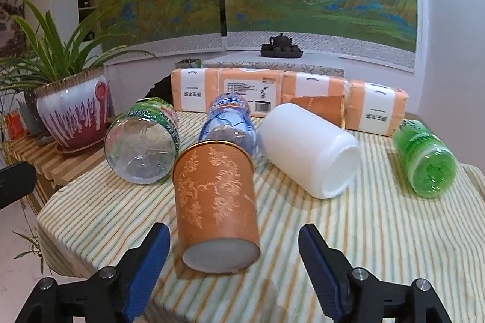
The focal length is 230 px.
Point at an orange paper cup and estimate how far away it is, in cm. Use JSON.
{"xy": [215, 202], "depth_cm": 14.5}
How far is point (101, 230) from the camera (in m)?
0.20
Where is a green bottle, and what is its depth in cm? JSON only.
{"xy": [424, 157], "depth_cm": 19.0}
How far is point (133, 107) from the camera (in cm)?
24.4
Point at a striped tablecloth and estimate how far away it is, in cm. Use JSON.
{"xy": [364, 244], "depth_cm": 17.2}
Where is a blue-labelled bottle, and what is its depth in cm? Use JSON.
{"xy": [228, 120], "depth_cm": 24.0}
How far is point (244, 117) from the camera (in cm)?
25.7
